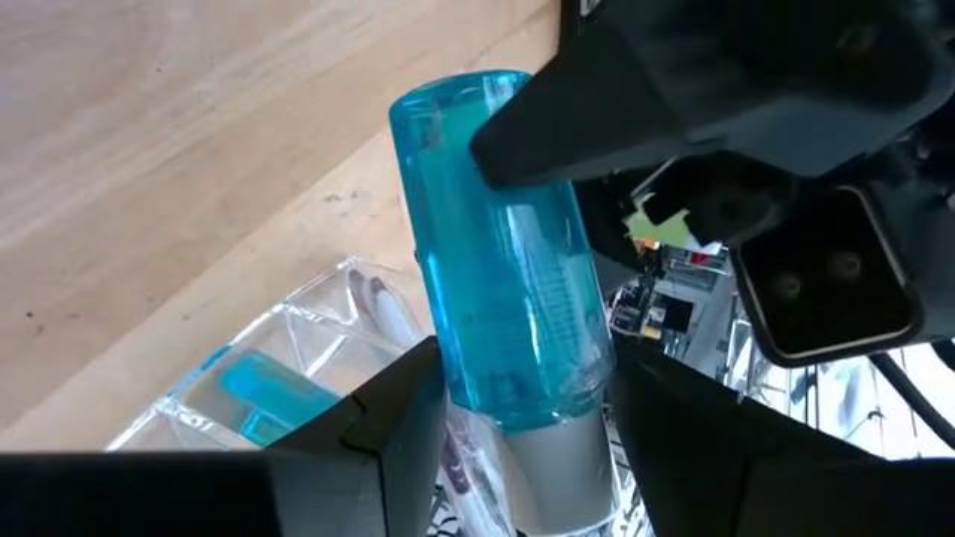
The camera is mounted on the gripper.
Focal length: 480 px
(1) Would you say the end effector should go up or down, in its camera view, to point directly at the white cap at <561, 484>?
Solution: Down
